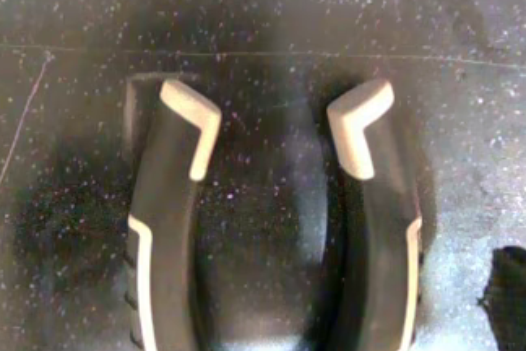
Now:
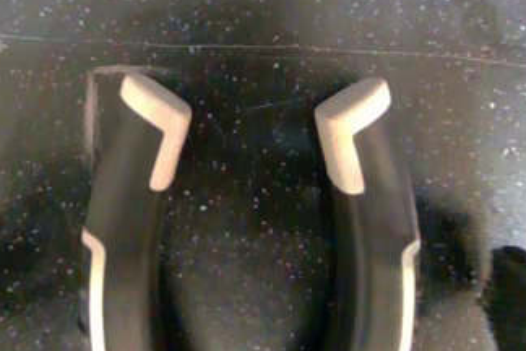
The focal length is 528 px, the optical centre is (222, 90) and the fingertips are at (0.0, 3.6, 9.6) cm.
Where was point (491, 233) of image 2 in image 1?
[481, 212]
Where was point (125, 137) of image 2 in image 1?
[167, 134]
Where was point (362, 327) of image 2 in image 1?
[372, 296]
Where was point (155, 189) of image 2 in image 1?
[194, 179]
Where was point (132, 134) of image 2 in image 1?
[172, 131]
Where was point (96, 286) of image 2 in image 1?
[144, 265]
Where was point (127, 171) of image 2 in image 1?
[168, 164]
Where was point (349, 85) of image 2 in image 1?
[357, 85]
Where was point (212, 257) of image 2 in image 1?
[238, 240]
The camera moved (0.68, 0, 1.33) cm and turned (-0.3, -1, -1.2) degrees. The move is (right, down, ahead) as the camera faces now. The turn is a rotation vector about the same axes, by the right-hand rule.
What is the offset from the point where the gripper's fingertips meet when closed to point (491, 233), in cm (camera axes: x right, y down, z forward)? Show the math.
Same point in image 1: (481, 212)
Lens distortion: small
Without the rotation = (481, 212) rotated by (0.3, 1, 1.2) degrees = (490, 216)
Shift in y = 216 - 233 = -17 px
Pixels from centre = 216 - 90 = 126 px
Depth = (focal length * move down - pixels from centre * move ahead) / shift = (528 * 0 - 126 * 1.33) / (-17) = (0 - 167.58) / (-17) = -167.58 / (-17) = 9.9 cm
Right of the camera = (x - centre x) * depth / focal length = (491 - 222) * 9.9 / 528 = 5.0 cm
Down from the camera = (y - centre y) * depth / focal length = (233 - 90) * 9.9 / 528 = 2.7 cm
Offset = (right, down, depth) - fingertips = (5.0, 2.7, 9.9) - (0.0, 3.6, 9.6) = (5.0, -0.9, 0.3) cm
Would the fingertips close on that exact spot? no
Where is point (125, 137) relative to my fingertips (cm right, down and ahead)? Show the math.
Same point in image 1: (167, 134)
Lens distortion: small
Without the rotation = (167, 134) rotated by (0.3, 1, 1.2) degrees = (175, 130)
Shift in x = 175 - 125 = 50 px
Pixels from centre = 175 - 222 = -47 px
Depth = (focal length * move right - pixels from centre * move ahead) / shift = (528 * 0.68 - (-47) * 1.33) / 50 = (359.04 - (-62.51)) / 50 = 421.55 / 50 = 8.4 cm
Right of the camera = (x - centre x) * depth / focal length = (125 - 222) * 8.4 / 528 = -1.5 cm
Down from the camera = (y - centre y) * depth / focal length = (137 - 90) * 8.4 / 528 = 0.7 cm
Offset = (right, down, depth) - fingertips = (-1.5, 0.7, 8.4) - (0.0, 3.6, 9.6) = (-1.5, -2.9, -1.2) cm
Would the fingertips close on that exact spot? no
